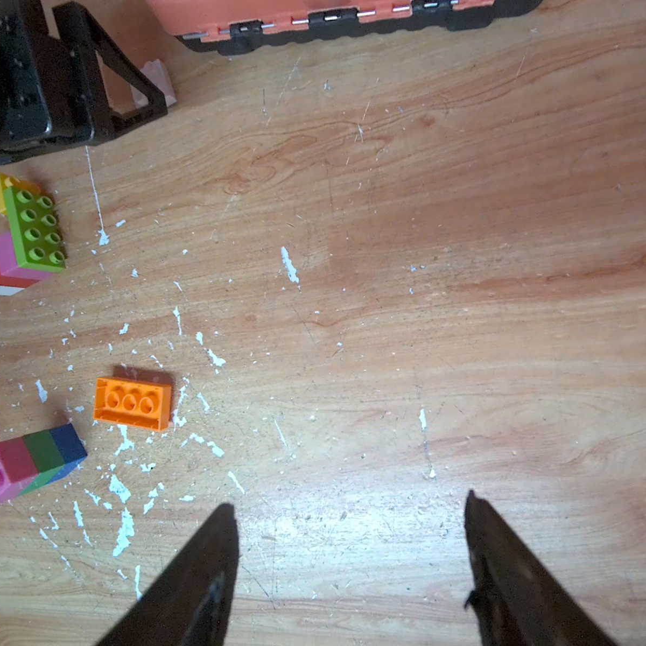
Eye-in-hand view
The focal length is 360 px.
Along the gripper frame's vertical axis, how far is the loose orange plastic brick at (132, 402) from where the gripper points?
102 millimeters down
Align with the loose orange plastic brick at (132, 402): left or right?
left
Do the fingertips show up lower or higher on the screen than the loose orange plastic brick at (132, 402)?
lower
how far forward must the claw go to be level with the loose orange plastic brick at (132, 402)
168 millimeters
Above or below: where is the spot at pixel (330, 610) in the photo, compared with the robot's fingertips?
below
